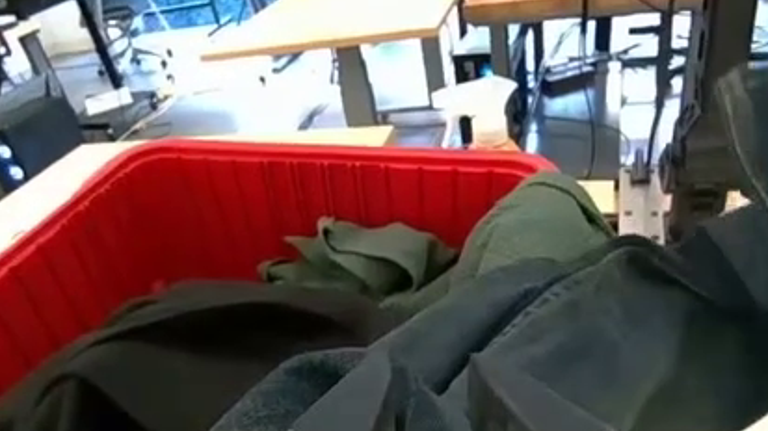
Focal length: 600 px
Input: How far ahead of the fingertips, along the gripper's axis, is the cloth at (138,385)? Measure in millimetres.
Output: 192 mm forward.
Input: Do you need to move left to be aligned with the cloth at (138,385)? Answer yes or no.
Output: Yes.
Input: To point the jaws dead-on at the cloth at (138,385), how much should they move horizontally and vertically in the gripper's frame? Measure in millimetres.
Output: 139 mm left, 111 mm down.
